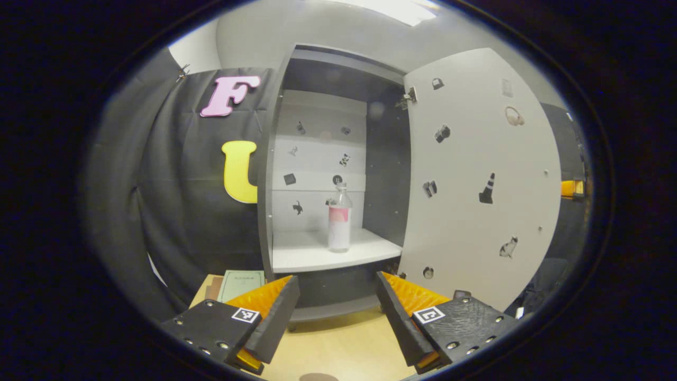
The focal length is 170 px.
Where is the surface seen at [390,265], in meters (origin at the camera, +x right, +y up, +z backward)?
(0.178, -0.274, -0.493)

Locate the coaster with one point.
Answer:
[317, 377]

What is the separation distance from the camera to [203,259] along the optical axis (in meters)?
0.59

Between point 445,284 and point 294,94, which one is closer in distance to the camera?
point 445,284

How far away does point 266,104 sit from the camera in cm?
70.4

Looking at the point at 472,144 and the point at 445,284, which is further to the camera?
the point at 445,284

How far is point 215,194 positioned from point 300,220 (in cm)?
42.7

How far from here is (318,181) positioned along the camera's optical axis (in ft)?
2.05

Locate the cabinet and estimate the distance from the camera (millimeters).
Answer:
(275, 174), 567 millimeters

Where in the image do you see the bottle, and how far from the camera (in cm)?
(339, 218), 42.7 cm

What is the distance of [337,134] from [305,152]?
15.5 centimetres

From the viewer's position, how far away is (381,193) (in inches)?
22.74

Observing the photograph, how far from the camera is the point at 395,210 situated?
1.631ft

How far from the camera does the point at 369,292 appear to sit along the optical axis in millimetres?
490

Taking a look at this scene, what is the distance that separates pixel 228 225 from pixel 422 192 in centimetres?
77.6

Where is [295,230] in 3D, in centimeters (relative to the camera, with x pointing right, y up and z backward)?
(-15.5, -16.2, -60.9)

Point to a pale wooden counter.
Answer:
(338, 344)

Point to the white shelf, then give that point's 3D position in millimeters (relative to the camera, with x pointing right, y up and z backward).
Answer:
[317, 254], at (-52, -184, -420)

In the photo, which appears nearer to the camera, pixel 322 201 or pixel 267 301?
pixel 267 301

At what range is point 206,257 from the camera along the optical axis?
0.59m

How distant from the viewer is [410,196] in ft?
1.42

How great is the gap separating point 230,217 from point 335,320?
2.165 ft
